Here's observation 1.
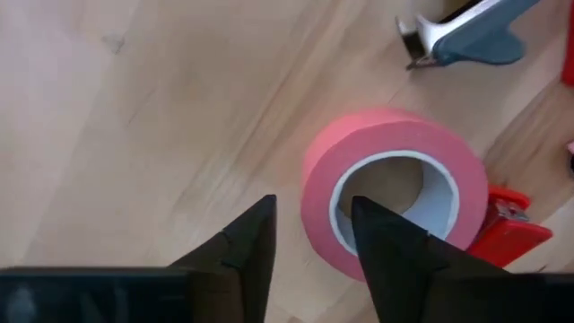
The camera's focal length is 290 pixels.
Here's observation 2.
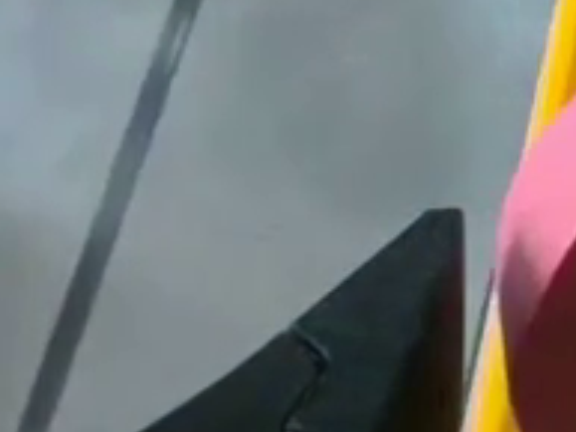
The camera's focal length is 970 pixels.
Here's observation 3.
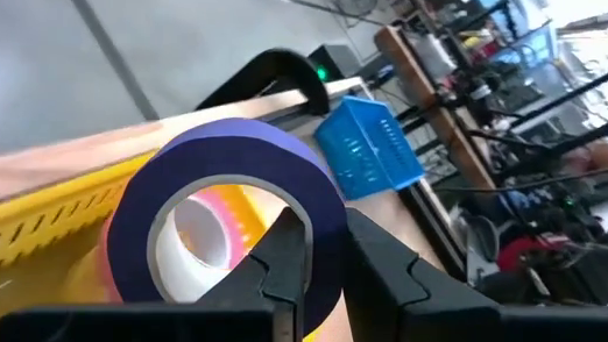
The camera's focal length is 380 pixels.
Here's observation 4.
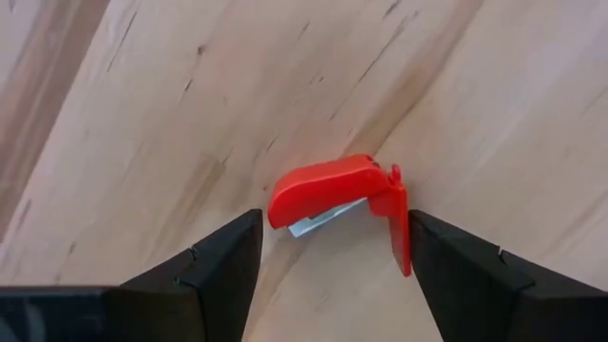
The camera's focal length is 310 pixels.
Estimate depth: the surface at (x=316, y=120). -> ~10.5 cm
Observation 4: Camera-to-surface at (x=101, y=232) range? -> ~11.6 cm
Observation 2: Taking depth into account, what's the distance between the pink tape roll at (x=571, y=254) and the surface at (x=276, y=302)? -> ~139.5 cm
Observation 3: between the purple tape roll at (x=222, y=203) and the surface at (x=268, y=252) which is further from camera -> The purple tape roll at (x=222, y=203)
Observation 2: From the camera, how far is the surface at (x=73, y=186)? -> ~190.2 cm
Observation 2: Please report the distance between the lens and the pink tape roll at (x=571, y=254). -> ~9.1 cm
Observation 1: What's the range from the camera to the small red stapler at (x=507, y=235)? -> ~10.1 cm
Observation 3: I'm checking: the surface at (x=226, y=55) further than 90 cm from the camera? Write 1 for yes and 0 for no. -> 1
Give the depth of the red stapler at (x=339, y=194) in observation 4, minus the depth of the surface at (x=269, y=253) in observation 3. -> 2.1 cm
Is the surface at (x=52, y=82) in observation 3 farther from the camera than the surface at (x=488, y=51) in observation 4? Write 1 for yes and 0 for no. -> 1
